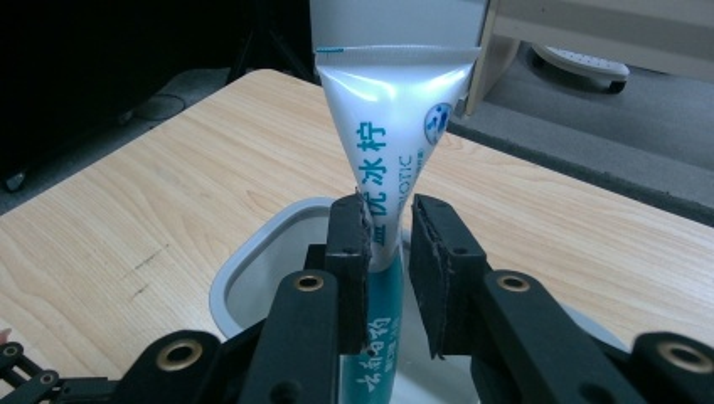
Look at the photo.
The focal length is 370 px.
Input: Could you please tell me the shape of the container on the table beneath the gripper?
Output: Rectangular with rounded corners
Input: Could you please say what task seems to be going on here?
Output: The gripper seems to be picking up a toothpaste tube from a container or placing it there.
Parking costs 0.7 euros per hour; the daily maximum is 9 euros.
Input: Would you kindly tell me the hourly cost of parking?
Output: 0.7 euros
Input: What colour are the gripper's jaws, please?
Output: Black
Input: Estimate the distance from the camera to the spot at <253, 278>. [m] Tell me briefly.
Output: Somewhere near 0.164 metres.
